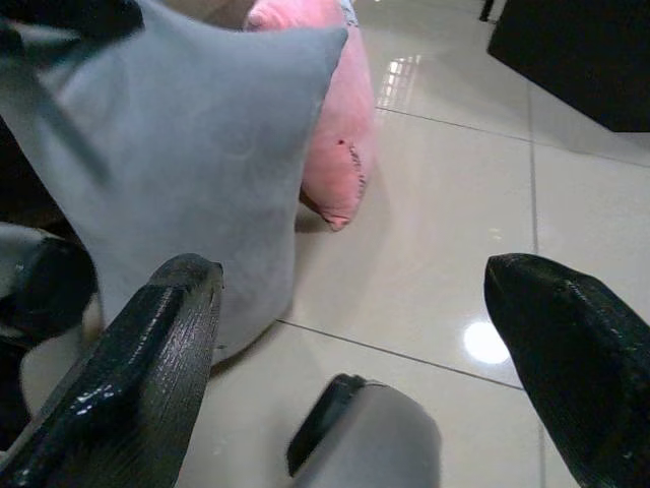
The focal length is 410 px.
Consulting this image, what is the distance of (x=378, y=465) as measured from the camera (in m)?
0.173

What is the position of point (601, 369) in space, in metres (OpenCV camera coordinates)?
(0.043, 0.020, 0.064)

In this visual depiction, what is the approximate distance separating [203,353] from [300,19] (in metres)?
0.464

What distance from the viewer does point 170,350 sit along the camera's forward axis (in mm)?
68

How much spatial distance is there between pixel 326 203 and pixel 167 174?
394 millimetres

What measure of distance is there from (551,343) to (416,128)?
850 millimetres

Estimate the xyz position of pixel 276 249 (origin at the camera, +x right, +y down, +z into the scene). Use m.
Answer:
(-0.052, 0.009, 0.449)

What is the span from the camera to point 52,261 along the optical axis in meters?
0.345

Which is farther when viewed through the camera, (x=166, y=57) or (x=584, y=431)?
(x=166, y=57)

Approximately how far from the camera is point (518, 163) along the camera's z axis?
82.6cm

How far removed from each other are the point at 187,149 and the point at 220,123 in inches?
1.25

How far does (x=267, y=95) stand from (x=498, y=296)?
269mm

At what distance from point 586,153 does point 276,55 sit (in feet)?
2.580

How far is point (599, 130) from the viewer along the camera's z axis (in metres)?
0.891

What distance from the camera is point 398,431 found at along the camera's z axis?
0.645ft

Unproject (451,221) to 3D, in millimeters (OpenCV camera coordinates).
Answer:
(227, -37, 740)

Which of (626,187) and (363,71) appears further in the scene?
(626,187)

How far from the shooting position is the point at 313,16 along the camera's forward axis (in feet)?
1.573

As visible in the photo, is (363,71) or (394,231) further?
(394,231)

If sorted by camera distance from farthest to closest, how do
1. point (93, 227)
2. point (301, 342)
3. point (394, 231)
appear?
point (394, 231) → point (301, 342) → point (93, 227)

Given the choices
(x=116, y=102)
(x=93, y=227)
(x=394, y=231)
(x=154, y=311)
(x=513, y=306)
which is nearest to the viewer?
(x=154, y=311)

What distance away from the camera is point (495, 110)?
916 millimetres

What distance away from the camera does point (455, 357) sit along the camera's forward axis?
596 mm
